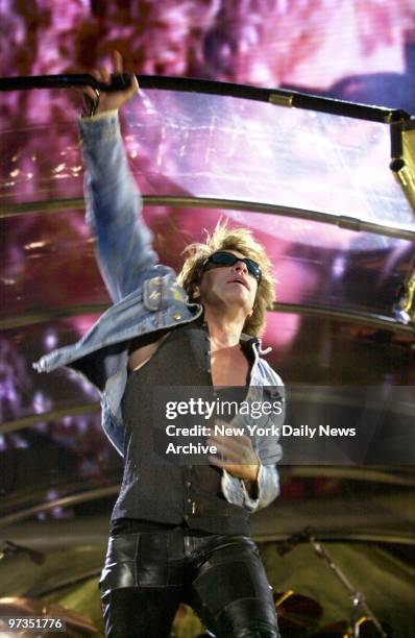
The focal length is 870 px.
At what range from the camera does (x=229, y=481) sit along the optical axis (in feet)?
9.70

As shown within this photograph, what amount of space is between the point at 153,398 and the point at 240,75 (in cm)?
314

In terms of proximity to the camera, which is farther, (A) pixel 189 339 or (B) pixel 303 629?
(B) pixel 303 629

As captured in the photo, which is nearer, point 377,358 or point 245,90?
point 245,90

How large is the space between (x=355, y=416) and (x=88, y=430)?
2516 mm

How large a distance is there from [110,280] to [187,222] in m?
2.72

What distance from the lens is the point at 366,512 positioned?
7.41 metres

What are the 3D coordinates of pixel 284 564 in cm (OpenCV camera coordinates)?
(62, 198, 698)

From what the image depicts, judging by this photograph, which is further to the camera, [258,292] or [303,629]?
[303,629]

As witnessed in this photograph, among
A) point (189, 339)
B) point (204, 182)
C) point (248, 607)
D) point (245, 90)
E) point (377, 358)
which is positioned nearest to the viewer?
point (248, 607)

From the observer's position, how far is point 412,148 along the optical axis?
13.0 feet

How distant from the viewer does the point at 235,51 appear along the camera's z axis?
5461 mm

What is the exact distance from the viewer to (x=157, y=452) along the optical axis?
298 cm

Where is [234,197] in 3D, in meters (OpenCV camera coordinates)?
(0.17, -0.80, 5.68)

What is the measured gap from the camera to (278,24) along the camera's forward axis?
5410mm

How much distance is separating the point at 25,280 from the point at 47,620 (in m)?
2.99

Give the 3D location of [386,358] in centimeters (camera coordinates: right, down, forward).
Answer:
(140, 31, 676)

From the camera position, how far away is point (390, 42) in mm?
5270

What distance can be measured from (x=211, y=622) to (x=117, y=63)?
200 centimetres

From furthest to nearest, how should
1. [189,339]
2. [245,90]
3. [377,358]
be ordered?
[377,358]
[245,90]
[189,339]

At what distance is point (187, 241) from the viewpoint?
5.97 metres

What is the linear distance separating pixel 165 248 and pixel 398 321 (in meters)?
1.75

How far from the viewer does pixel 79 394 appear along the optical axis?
21.9 ft
